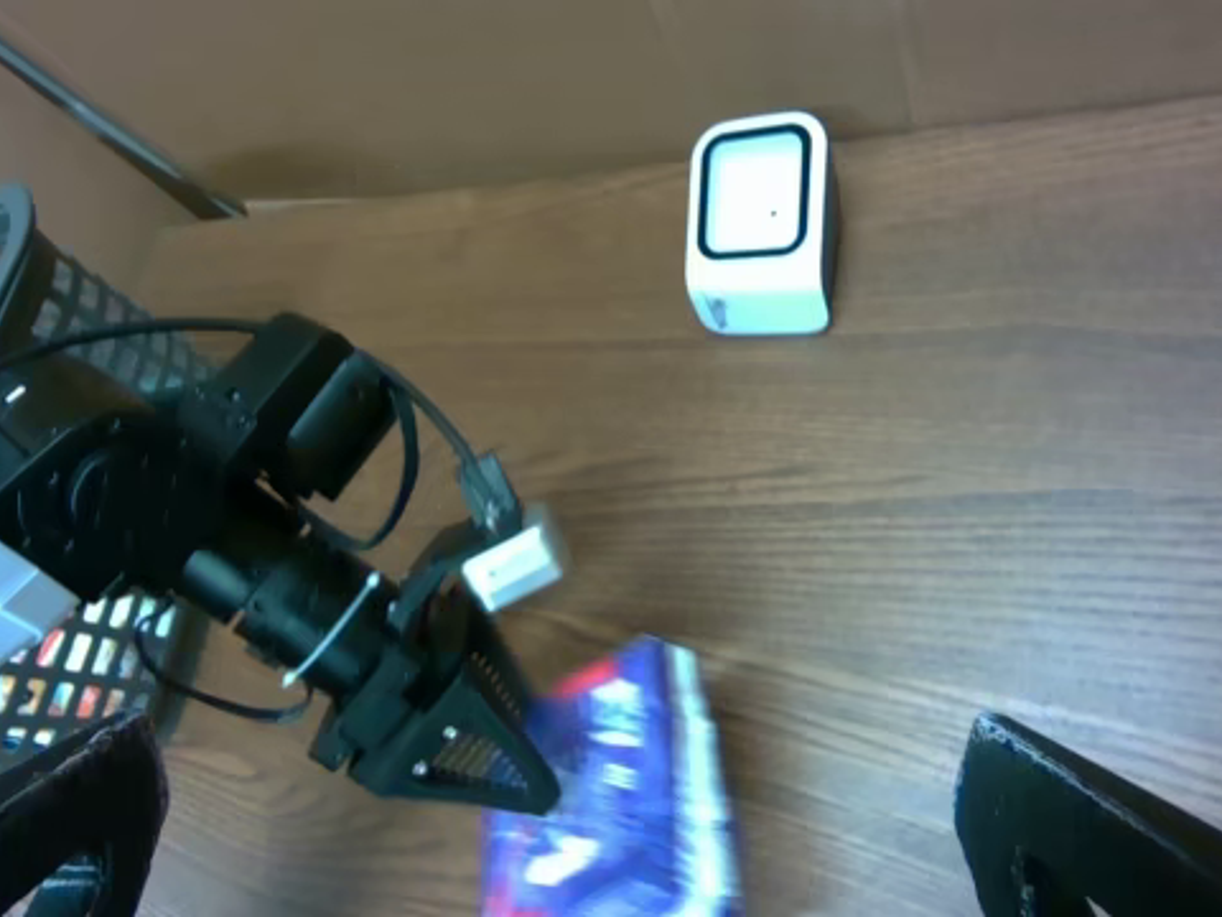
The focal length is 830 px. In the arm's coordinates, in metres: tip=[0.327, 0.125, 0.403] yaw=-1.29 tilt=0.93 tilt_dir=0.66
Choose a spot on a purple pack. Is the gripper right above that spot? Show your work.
Purple pack: at (627, 852)
Where the gripper would land: (907, 802)
Offset right in the picture ~ -0.115 m
Offset up in the picture ~ -0.022 m
Picture right, in the arm's axes = (cos(yaw), sin(yaw)) = (cos(-1.29), sin(-1.29)) = (0.277, -0.961)
Picture up, in the arm's axes = (-sin(yaw), cos(yaw)) = (0.961, 0.277)
Move = offset right * picture right + offset up * picture up = -0.115 * (0.277, -0.961) + (-0.022) * (0.961, 0.277) = (-0.053, 0.104) m
Goal = tip + move = (0.327, 0.125) + (-0.053, 0.104) = (0.274, 0.229) m
Distance to move = sqrt((-0.053)**2 + 0.104**2) = 0.117 m
Lined up (within 0.02 m)? 0.117 >= 0.02, so no
